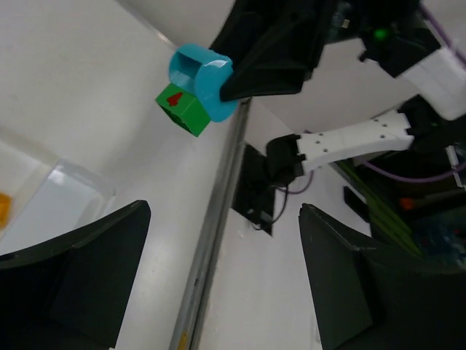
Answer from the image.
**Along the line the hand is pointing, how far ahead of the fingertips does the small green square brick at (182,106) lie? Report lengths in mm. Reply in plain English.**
In the gripper's forward direction, the gap from the tips to the small green square brick at (182,106) measures 95 mm.

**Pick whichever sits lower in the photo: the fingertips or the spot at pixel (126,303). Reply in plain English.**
The spot at pixel (126,303) is lower in the photo.

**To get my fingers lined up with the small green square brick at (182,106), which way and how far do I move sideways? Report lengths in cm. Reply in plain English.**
I need to move sideways to line up with the small green square brick at (182,106), and the move is 3.3 cm left.

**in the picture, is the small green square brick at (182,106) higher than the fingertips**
Yes.

